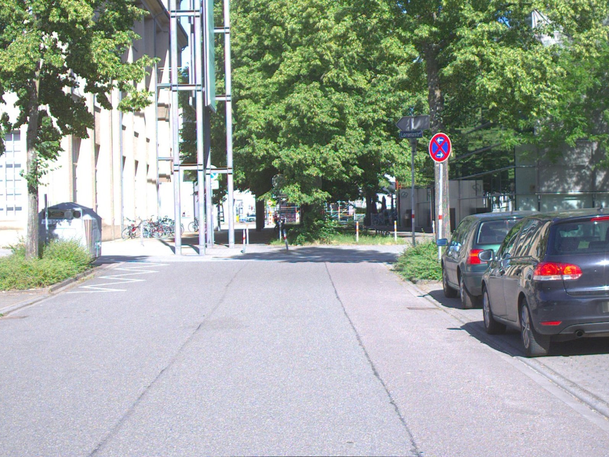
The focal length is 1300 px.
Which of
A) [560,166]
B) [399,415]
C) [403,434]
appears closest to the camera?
[403,434]

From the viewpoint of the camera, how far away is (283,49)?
51.6 m

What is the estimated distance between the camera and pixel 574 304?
42.1ft

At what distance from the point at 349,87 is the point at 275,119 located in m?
3.30

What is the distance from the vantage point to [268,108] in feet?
165

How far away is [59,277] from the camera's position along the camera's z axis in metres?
26.7

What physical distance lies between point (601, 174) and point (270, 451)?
4546 centimetres

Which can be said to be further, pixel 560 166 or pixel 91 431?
pixel 560 166

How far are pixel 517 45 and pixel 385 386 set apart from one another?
17137 millimetres

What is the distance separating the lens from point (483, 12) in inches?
1071

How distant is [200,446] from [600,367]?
5.24 m

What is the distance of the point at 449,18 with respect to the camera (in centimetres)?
2894

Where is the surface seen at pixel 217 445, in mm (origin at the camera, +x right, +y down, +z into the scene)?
(-571, 1412, 8571)

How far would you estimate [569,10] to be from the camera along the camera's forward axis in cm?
2599

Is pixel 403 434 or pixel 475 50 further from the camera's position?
pixel 475 50

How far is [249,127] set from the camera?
52.3 m

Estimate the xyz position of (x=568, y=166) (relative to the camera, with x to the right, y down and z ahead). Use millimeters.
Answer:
(10532, -2468, 51943)

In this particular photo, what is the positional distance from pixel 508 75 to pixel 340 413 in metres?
17.8

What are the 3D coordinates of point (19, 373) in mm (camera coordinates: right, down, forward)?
(-2818, 1424, 12903)

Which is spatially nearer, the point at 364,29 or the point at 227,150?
the point at 364,29

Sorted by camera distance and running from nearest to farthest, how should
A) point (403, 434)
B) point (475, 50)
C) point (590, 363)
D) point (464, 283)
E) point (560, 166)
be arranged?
point (403, 434), point (590, 363), point (464, 283), point (475, 50), point (560, 166)

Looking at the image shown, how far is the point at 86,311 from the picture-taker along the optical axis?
69.9 feet

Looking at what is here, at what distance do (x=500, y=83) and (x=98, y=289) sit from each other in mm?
9254
